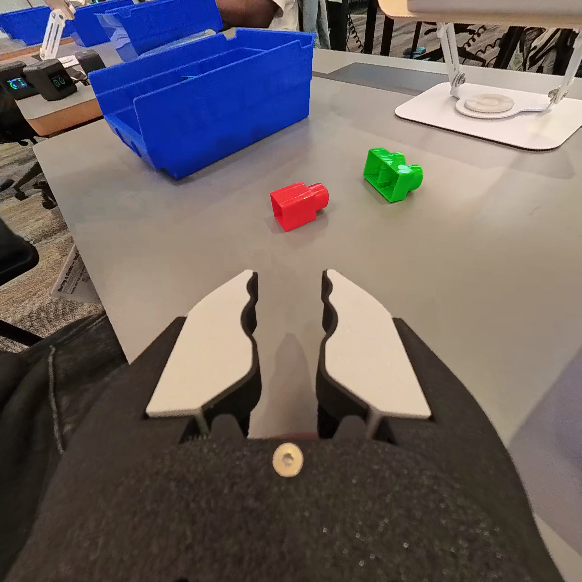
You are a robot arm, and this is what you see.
How far does the camera sit from the grey table at (441, 283)?
(A) 5.8 cm
(B) 10.9 cm
(C) 39.1 cm
(D) 20.7 cm
(D)
How do the point at (443, 247) and the point at (376, 388) compare, which is closer to the camera?
(A) the point at (376, 388)
(B) the point at (443, 247)
(A)
What's the depth to the point at (431, 394)?
(A) 11.3 cm
(B) 6.6 cm
(B)
What depth would a depth sensor at the camera report for the point at (471, 219)?
(A) 102.7 cm
(B) 24.5 cm
(C) 50.2 cm
(B)
How far is the point at (293, 98) from me, looking through this camera?
(A) 39.1 cm
(B) 62.3 cm
(A)
From where this photo was taken, how far away is the point at (251, 305)?
(A) 29.1 cm
(B) 49.9 cm
(C) 9.9 cm
(D) 16.9 cm
(C)
